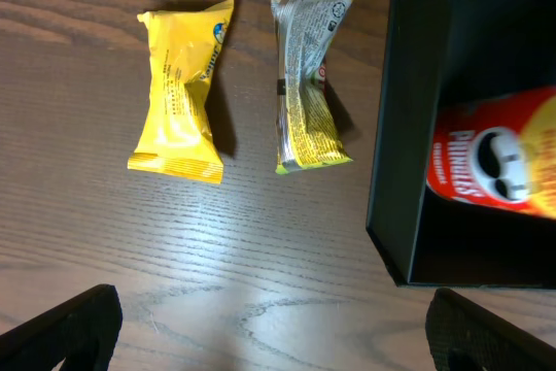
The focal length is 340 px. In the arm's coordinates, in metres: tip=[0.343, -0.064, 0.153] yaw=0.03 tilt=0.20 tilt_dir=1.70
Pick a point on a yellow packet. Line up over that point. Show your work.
Yellow packet: at (176, 153)
Where the gripper would land: (274, 176)
Offset right in the picture ≈ -0.064 m
Offset up in the picture ≈ 0.021 m
Picture right, in the arm's axes = (cos(yaw), sin(yaw)) = (cos(0.03), sin(0.03)) = (1.000, 0.030)
Picture up, in the arm's axes = (-sin(yaw), cos(yaw)) = (-0.030, 1.000)
Move = offset right * picture right + offset up * picture up = -0.064 * (1.000, 0.030) + 0.021 * (-0.030, 1.000) = (-0.065, 0.019) m
Target = tip + move = (0.343, -0.064) + (-0.065, 0.019) = (0.278, -0.045) m
Length of the move = sqrt((-0.065)^2 + 0.019^2) = 0.068 m
Lined up before the move (within 0.02 m)? 0.068 >= 0.02, so no
